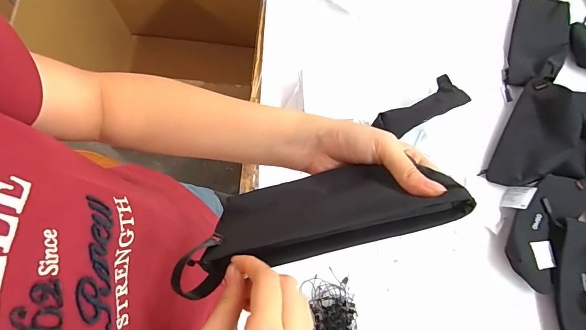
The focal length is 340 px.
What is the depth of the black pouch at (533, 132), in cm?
57.4
